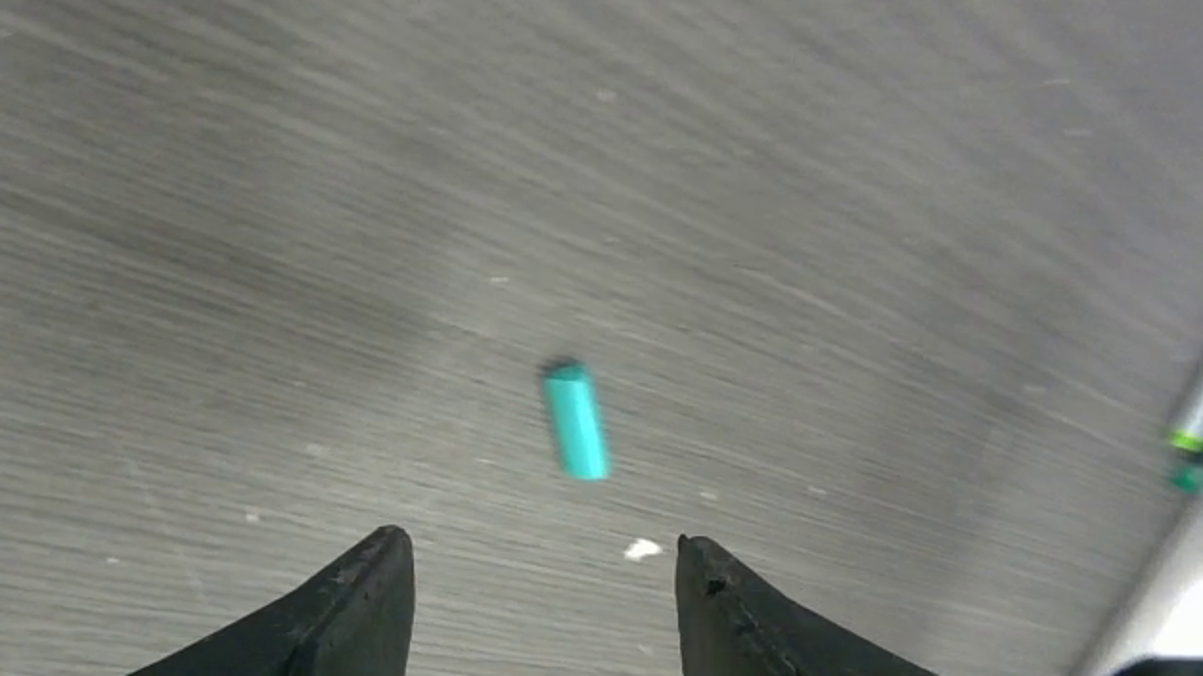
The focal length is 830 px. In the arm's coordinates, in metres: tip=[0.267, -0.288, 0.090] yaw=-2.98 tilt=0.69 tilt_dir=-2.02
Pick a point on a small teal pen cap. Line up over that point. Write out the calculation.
Small teal pen cap: pixel (569, 385)
Spot straight below the gripper: (418, 440)
Gap right in the image ≈ 0.040 m
Gap up in the image ≈ 0.012 m
Image right, in the arm's axes = (cos(yaw), sin(yaw)) = (cos(-2.98), sin(-2.98)) = (-0.987, -0.161)
Image up, in the arm's axes = (-sin(yaw), cos(yaw)) = (0.161, -0.987)
Move = gap right * image right + gap up * image up = 0.040 * (-0.987, -0.161) + 0.012 * (0.161, -0.987) = (-0.038, -0.018) m
Target = tip + move = (0.267, -0.288) + (-0.038, -0.018) = (0.229, -0.306) m
Distance to move = sqrt((-0.038)^2 + (-0.018)^2) = 0.042 m
Already lined up (within 0.02 m)? 0.042 >= 0.02, so no
